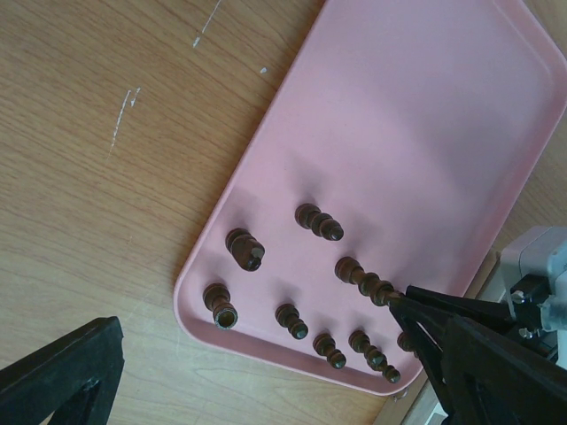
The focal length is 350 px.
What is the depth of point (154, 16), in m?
0.176
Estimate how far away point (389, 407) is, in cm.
29.5
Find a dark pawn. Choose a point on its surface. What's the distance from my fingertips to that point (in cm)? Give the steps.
Where the fingertips would meet: pixel (282, 339), depth: about 9.5 cm
Dark pawn: pixel (244, 248), depth: about 19.1 cm
Ahead = object depth - fingertip depth = 19.1 - 9.5 = 9.6 cm
Right of the fingertips: about -2.0 cm
Down from the fingertips: about -1.6 cm
Total distance = sqrt(ahead^2 + right^2 + down^2) = sqrt(9.6^2 + (-2.0)^2 + (-1.6)^2) = 9.9 cm
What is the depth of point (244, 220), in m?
0.215
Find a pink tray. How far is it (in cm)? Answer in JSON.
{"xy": [412, 117], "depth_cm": 24.4}
